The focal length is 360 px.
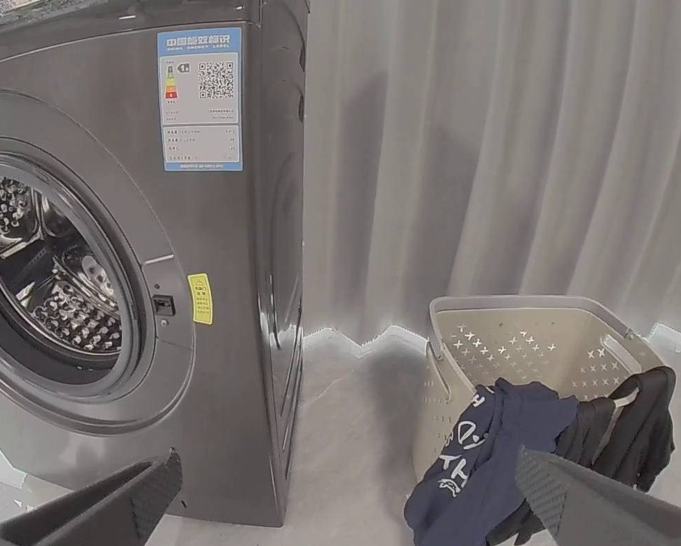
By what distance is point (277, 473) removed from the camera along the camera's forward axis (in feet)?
1.55

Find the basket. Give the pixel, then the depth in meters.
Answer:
(522, 331), 0.660 meters

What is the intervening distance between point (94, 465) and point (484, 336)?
0.73 m

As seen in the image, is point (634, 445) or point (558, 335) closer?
point (634, 445)

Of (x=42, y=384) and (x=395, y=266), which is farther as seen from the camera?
(x=395, y=266)

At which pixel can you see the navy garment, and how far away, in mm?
(473, 474), 406 mm

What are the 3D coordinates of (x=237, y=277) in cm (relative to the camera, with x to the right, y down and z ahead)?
(-9.4, 0.4, 32.2)

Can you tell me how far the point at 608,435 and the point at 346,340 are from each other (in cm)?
72.9

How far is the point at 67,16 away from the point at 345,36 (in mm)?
654

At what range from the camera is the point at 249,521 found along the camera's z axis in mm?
535

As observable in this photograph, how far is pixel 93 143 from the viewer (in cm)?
26.9

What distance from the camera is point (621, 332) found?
0.56 metres

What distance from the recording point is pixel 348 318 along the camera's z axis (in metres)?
1.02

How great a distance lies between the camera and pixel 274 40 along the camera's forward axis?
30.2 centimetres

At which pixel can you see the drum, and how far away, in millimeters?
(49,269), 621 millimeters

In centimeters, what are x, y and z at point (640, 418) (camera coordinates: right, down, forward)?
(44.7, 21.6, 42.1)

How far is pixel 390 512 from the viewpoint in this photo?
0.60 metres

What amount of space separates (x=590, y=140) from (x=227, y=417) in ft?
3.36

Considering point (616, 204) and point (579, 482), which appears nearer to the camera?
point (579, 482)

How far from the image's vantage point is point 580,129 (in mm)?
791
